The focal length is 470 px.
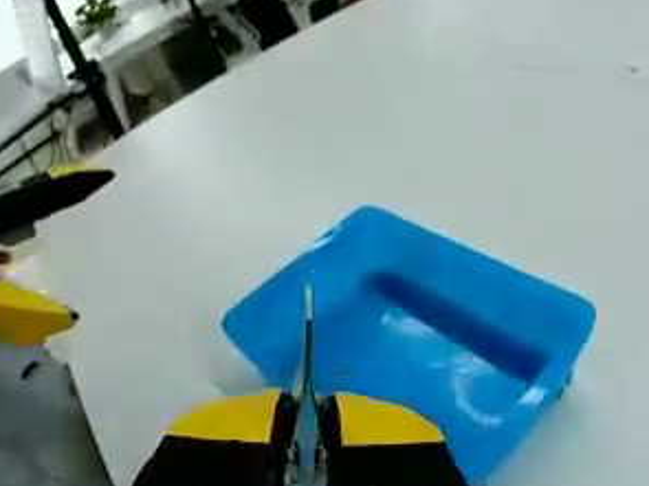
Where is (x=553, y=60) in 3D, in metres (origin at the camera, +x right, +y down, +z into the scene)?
(0.272, -0.203, 0.467)

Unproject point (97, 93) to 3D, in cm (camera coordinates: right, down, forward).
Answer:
(-50.6, -31.9, 90.7)

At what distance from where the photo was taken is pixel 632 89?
0.375m

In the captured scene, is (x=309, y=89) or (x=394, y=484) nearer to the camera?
(x=394, y=484)

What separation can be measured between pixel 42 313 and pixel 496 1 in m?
0.786

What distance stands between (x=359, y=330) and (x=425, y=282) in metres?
0.051

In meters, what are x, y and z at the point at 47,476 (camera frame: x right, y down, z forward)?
(-0.177, 0.164, 0.241)

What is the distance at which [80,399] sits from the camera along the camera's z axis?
0.317 meters

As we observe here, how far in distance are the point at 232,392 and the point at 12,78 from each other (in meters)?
4.188

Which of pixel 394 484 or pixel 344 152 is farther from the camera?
pixel 344 152

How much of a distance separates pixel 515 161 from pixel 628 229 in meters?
0.122

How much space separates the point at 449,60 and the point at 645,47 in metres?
0.260

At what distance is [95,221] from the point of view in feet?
1.748

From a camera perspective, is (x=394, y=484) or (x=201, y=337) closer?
(x=394, y=484)

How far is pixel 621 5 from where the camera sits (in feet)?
1.709

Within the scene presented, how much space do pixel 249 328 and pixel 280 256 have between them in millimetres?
113

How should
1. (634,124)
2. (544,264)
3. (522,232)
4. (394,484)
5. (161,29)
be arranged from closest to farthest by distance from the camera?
(394,484), (544,264), (522,232), (634,124), (161,29)

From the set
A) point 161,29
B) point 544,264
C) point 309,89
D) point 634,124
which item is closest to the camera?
point 544,264

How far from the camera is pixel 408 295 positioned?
29.5cm

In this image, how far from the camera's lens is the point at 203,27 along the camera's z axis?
1.775 m

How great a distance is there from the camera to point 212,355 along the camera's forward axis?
0.316 metres

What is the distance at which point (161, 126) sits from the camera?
0.719 m

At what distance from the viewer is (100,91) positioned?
0.908 metres
